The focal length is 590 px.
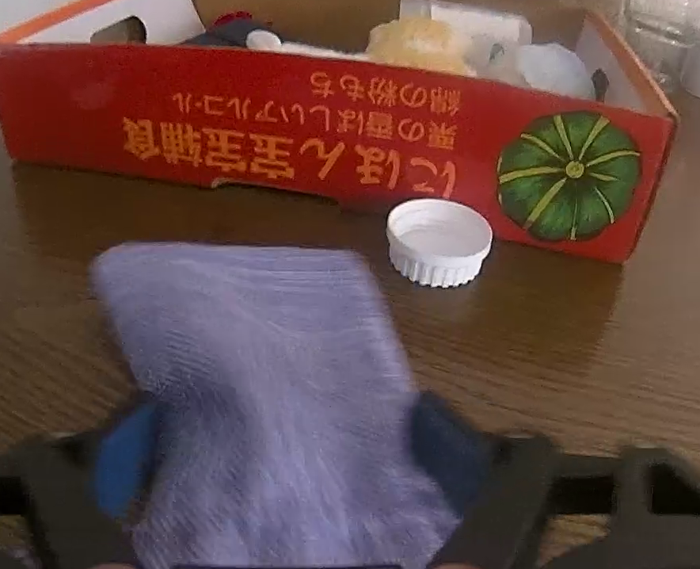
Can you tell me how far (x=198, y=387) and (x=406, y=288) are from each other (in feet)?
0.31

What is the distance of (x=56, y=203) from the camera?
0.25 metres

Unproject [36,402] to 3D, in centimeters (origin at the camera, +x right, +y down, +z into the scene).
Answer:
(-9.8, 3.8, 16.4)

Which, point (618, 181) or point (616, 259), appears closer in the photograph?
point (618, 181)

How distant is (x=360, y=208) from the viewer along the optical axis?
25.5 cm

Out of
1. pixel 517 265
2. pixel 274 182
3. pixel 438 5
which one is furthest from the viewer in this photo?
pixel 438 5

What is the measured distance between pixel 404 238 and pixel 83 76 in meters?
0.16

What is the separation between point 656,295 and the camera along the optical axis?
0.746 ft

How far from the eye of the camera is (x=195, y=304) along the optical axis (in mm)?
173

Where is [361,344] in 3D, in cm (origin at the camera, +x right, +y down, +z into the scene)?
(0.4, 1.9, 18.3)

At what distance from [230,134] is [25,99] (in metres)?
0.12

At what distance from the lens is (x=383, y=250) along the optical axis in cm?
23.8

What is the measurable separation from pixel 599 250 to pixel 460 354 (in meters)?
0.09

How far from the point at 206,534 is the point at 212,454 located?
0.03 m

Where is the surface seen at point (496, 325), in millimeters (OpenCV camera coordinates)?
(53, 15, 208)

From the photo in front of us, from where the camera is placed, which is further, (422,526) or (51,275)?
(51,275)

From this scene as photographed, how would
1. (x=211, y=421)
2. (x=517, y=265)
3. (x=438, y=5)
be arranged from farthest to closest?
(x=438, y=5) > (x=517, y=265) > (x=211, y=421)

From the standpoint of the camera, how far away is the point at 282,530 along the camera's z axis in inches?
4.83

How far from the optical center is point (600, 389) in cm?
18.5

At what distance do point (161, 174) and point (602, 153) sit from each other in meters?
0.20

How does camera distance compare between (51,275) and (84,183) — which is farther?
(84,183)

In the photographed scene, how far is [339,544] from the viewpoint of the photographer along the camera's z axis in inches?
4.81

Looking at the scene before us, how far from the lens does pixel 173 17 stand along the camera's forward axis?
0.40 meters
